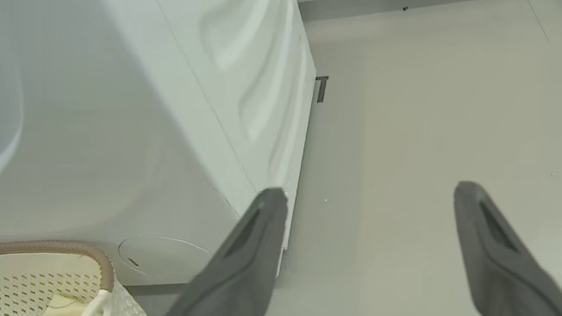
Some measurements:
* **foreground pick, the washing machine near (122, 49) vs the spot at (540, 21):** the washing machine near (122, 49)
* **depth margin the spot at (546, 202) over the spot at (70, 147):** 117 millimetres
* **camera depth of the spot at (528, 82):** 660 millimetres
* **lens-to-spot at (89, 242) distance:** 512 millimetres
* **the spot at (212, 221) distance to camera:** 448 millimetres
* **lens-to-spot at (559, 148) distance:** 552 millimetres
